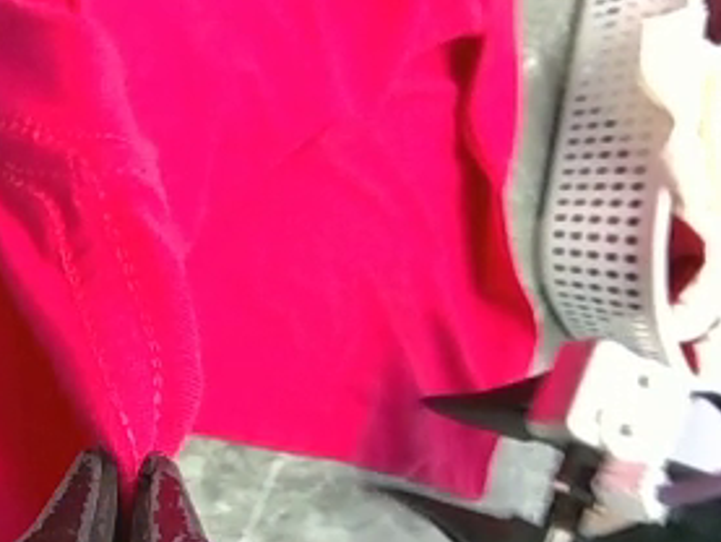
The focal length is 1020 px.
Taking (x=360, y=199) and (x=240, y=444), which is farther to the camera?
(x=360, y=199)

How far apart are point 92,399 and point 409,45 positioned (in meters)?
0.349

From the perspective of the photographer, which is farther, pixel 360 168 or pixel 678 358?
pixel 678 358

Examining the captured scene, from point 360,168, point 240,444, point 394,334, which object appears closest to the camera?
point 240,444

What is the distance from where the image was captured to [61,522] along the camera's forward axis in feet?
0.348

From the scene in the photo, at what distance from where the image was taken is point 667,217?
0.669 meters

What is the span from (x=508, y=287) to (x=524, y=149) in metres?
0.119

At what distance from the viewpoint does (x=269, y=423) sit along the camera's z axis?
16.81 inches

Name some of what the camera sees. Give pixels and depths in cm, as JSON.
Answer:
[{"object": "shirt", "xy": [206, 61], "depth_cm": 36.4}]

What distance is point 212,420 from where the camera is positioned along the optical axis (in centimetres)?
38.8

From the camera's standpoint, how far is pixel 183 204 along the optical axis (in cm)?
35.8

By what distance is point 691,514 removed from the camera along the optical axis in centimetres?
44.5

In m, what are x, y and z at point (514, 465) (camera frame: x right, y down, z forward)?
(0.100, 0.131, 0.703)

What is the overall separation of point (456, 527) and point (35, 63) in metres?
0.369

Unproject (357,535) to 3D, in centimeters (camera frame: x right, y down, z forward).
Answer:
(-0.2, 13.3, 51.3)

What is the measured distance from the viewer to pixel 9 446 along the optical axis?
20.8cm

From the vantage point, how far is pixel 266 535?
1.431ft

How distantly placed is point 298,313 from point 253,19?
5.05 inches
